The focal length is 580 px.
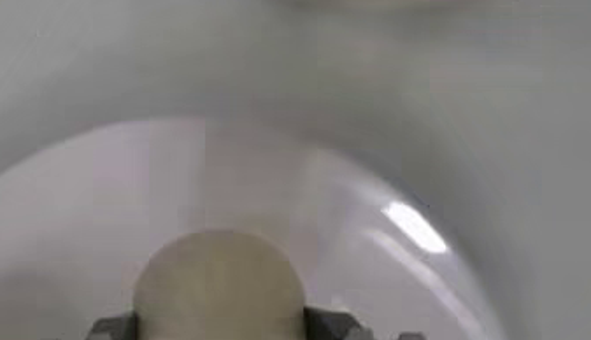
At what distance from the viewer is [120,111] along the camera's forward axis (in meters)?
0.29

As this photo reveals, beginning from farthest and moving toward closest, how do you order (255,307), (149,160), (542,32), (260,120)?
(542,32)
(260,120)
(149,160)
(255,307)

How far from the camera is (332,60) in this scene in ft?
1.04

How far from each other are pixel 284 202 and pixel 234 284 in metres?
0.07

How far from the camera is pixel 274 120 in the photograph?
12.01 inches

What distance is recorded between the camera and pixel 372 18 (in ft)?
1.06

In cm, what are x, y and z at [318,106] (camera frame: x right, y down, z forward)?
(1.1, -3.3, 31.1)

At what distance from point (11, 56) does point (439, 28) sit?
0.23 meters

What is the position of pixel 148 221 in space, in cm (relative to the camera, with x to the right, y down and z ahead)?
(-7.2, 2.5, 27.4)

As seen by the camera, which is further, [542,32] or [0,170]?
[542,32]

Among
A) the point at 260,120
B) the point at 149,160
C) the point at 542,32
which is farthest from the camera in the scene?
the point at 542,32

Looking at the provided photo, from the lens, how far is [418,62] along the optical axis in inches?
12.77

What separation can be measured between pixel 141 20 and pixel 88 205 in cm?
10.4

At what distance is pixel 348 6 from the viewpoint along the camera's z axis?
0.32 m

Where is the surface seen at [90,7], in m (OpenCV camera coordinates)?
(-0.108, -0.085, 0.296)

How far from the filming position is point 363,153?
311mm

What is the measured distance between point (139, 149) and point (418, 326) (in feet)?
0.53

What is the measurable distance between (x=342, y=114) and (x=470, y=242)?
94 mm

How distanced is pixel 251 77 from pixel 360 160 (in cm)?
7.1

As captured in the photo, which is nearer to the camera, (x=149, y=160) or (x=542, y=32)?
(x=149, y=160)

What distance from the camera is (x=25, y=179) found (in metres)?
0.25

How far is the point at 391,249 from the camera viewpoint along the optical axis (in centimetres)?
28.8
